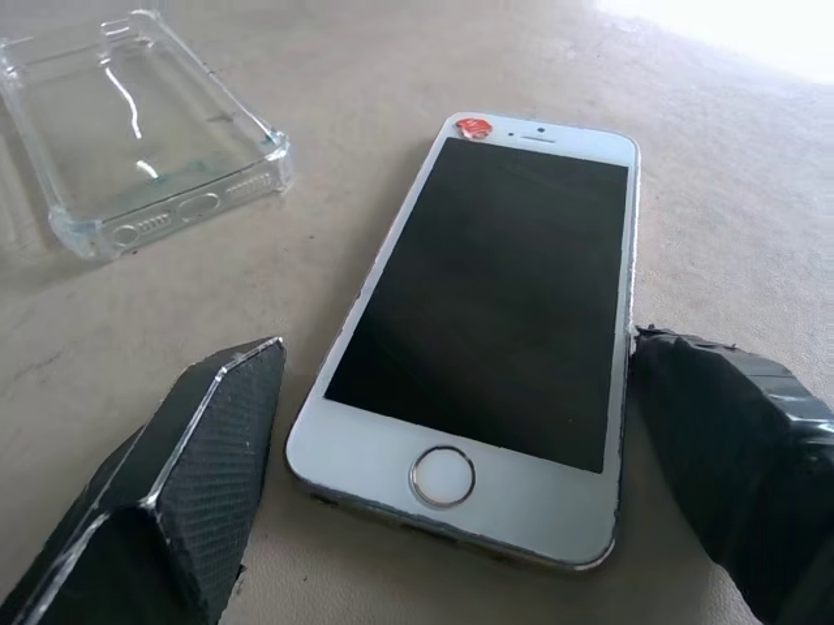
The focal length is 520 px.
- Which would leave less of the scene visible when the robot holds it up to its camera, the phone or the home button at (441,475)?
1) the home button
2) the phone
- 2
- At the same distance, could all of the phone be captured in a frame sized to just contain the home button at (441,475)?
1) no
2) yes
- 1
